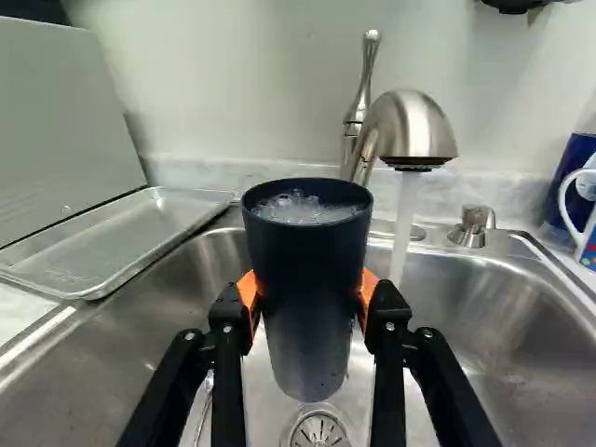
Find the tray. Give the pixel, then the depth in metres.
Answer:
(126, 237), 0.405 metres

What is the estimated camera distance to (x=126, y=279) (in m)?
0.28

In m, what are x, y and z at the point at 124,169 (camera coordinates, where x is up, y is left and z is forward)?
(0.134, 0.388, 0.472)

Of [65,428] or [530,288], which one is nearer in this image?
[65,428]

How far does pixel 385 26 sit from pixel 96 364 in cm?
61.5

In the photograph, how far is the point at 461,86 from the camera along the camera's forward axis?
0.36 metres

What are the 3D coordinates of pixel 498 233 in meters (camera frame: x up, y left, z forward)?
(-0.001, -0.340, 0.390)

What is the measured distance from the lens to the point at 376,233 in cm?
38.1

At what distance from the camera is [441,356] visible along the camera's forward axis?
0.353 feet

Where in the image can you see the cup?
(307, 256)

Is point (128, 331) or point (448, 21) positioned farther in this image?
point (448, 21)

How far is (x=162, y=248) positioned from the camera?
32.1 cm

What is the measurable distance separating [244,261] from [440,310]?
36.0cm

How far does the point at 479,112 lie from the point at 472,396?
0.45 m

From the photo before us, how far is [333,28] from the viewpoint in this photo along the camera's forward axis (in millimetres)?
362

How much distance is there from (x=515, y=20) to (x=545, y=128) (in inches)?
6.81

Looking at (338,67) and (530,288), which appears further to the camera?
(338,67)

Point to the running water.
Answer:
(404, 228)

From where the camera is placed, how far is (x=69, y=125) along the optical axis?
0.36 m

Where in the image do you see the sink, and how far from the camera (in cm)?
(466,289), 35.0 cm

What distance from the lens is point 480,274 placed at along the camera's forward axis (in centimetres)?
33.4
